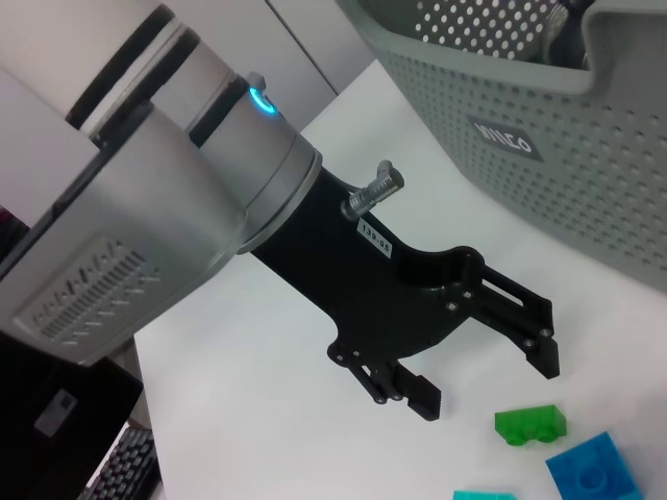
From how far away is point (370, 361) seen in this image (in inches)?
11.83

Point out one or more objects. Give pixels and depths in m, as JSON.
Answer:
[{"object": "green block", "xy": [532, 424], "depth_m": 0.309}]

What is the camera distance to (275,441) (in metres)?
0.43

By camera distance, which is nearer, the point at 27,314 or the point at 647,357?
the point at 27,314

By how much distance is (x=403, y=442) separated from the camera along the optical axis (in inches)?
14.40

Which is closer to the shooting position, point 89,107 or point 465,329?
point 89,107

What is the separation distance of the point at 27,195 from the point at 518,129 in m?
0.63

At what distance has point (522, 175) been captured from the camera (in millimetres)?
335

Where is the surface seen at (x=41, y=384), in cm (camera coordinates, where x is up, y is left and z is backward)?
(-14.5, 33.2, -70.8)

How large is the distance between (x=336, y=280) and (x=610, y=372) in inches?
6.01

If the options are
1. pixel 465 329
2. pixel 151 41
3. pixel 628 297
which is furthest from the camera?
pixel 465 329

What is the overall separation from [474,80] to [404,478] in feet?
0.70

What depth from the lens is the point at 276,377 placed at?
1.568ft

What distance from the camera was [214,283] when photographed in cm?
63.4

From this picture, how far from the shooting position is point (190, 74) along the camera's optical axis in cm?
20.2

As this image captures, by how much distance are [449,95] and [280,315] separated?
0.853 ft

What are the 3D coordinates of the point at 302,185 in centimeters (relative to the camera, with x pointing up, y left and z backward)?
(2.5, 1.3, -23.0)

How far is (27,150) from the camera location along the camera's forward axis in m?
0.71
